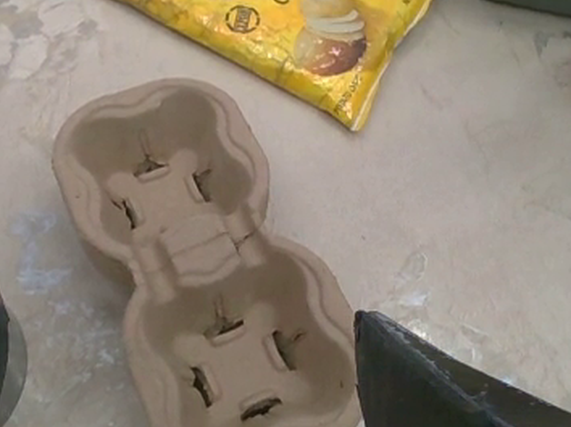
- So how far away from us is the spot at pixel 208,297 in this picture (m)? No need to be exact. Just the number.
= 0.31
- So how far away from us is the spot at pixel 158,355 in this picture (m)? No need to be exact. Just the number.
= 0.28
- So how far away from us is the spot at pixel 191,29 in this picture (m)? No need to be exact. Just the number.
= 0.46
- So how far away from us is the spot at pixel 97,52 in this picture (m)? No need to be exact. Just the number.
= 0.45
